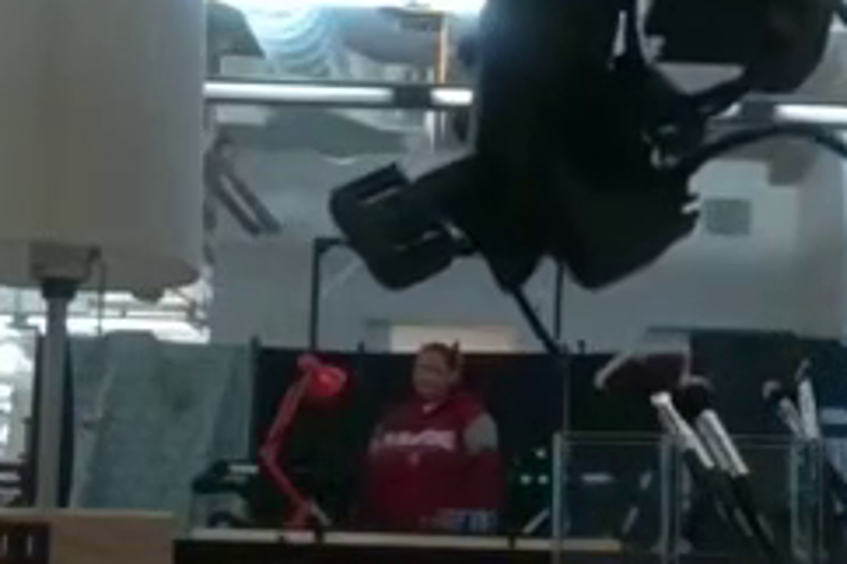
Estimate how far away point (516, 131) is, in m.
0.476
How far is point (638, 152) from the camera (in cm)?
48.6
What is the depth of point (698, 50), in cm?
44.5
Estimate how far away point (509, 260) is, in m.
0.562
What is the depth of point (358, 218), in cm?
48.3
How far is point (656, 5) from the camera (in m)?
0.438
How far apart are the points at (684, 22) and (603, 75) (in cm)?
4.3
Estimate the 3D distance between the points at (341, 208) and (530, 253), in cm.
11.9
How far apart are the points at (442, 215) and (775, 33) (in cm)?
15.3
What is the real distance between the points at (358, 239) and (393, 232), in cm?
1.7
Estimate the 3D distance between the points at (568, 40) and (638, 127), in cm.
10.9
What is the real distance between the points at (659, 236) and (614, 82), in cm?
6.7
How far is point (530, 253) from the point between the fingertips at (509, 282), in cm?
2.8
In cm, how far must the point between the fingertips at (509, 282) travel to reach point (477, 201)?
8.5
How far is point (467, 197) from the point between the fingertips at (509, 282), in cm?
9.3
